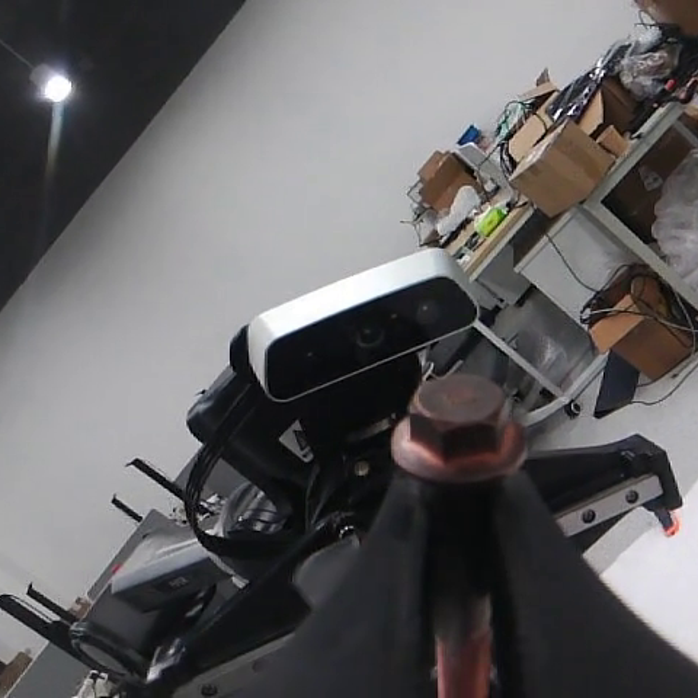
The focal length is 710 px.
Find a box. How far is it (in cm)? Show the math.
Position in the image: (567, 166)
Opposite edges: (532, 203), (590, 138)
Apparent size = √((590 - 532)² + (203 - 138)²) = 87 px
Physical size ≈ 31.0 cm
Depth = focal length × physical size / apparent size = 710 × 31.0 / 87 = 253.0 cm
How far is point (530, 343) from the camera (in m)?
3.483
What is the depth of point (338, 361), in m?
0.264
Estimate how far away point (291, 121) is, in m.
4.134
